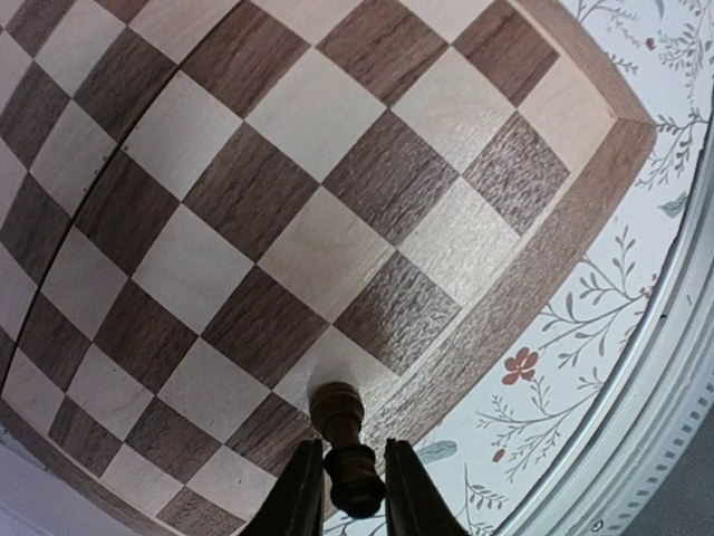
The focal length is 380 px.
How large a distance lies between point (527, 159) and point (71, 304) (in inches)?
6.39

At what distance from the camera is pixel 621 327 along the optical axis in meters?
0.15

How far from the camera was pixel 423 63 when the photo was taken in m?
0.10

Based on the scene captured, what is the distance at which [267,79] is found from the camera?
0.10 meters

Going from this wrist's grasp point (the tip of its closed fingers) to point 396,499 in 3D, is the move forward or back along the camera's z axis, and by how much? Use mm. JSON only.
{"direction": "back", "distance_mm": 22}

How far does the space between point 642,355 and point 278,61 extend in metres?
0.22

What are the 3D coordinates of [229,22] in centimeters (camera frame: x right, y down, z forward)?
(-3.8, -7.4, 9.7)

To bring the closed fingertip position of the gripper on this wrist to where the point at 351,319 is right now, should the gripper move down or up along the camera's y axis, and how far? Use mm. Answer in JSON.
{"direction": "up", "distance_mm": 34}

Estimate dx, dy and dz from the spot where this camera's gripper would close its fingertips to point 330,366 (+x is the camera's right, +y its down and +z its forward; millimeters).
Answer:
(-8, -19, 25)

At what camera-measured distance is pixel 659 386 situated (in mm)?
166

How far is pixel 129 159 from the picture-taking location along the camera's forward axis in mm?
102

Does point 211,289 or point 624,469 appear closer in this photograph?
point 211,289

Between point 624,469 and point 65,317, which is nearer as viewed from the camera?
point 65,317

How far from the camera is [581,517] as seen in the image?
0.585 feet

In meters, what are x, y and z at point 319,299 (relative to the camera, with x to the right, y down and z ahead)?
(-0.010, 0.011, 0.115)

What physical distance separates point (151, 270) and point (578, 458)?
0.23m

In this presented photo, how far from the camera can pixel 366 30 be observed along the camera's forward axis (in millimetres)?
101

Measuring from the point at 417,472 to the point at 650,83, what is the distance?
201 mm

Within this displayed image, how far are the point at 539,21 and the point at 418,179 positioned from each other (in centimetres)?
7.5

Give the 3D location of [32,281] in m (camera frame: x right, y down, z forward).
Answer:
(-0.117, 0.007, 0.104)

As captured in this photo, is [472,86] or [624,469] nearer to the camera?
[472,86]

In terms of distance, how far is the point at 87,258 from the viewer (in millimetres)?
105

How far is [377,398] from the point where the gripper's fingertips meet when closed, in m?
0.03

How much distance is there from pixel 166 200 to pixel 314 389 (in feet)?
0.25

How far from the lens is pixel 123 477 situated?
12.1 cm
